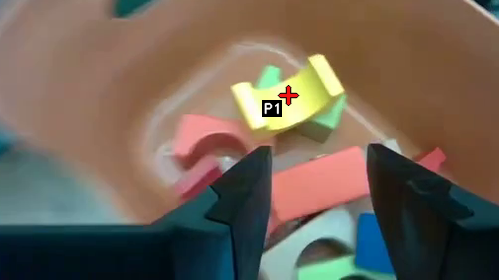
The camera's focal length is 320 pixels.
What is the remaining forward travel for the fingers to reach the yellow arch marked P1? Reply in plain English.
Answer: About 81 millimetres, forward only.
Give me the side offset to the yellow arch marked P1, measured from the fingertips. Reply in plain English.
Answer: For the yellow arch marked P1: 10 millimetres to the left.
